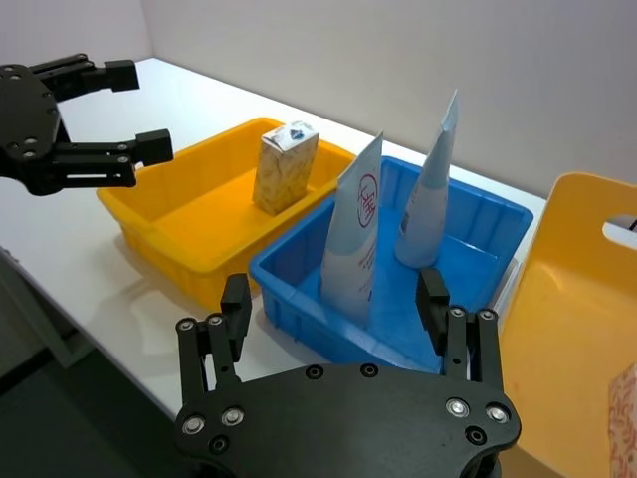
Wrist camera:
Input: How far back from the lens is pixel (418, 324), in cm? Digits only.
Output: 36.2
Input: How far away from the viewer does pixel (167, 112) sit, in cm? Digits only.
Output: 66.3
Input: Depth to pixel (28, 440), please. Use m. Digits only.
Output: 0.920
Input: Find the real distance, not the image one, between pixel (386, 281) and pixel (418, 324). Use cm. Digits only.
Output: 5.5
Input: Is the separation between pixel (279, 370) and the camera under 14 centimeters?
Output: no
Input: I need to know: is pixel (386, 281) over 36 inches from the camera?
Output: no
